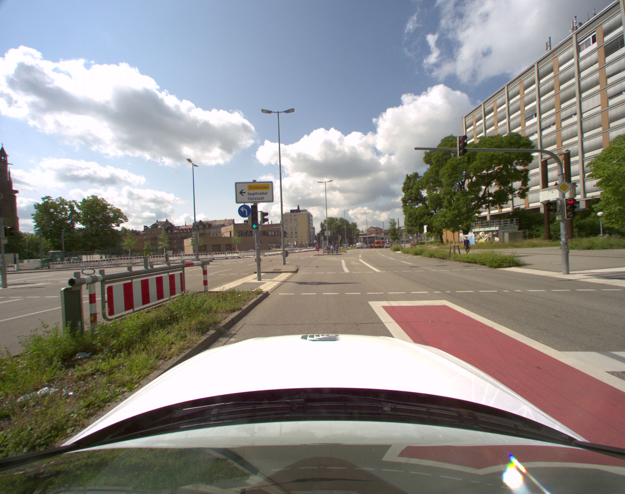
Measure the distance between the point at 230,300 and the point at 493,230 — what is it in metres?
35.3

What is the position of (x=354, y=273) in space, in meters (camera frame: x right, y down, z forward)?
(2.02, 1.51, 12.60)

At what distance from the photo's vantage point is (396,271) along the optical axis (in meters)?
13.3

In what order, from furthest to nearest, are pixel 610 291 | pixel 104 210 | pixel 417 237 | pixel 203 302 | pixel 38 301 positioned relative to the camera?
pixel 104 210, pixel 417 237, pixel 38 301, pixel 610 291, pixel 203 302

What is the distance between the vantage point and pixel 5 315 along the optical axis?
597 centimetres

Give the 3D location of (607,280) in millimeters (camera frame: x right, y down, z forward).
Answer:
(10166, 1197, 8170)

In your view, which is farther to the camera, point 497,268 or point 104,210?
point 104,210

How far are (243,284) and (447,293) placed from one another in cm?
744

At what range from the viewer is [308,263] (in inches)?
835

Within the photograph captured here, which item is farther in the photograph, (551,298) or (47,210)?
(47,210)

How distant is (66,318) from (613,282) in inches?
626

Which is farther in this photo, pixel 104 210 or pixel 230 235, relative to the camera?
pixel 104 210

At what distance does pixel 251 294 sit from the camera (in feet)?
22.9

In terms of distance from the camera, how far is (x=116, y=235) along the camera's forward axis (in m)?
77.0

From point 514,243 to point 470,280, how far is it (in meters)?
24.0

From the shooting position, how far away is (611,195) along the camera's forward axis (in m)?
11.2

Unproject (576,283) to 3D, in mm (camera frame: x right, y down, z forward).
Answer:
(8920, 1293, 8036)

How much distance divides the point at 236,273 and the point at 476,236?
3224 cm

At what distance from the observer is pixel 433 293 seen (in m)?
7.12

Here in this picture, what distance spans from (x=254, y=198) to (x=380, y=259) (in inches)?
616

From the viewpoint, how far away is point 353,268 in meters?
15.4

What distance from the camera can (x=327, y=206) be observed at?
1554 inches

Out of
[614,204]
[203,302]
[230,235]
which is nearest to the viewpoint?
[203,302]
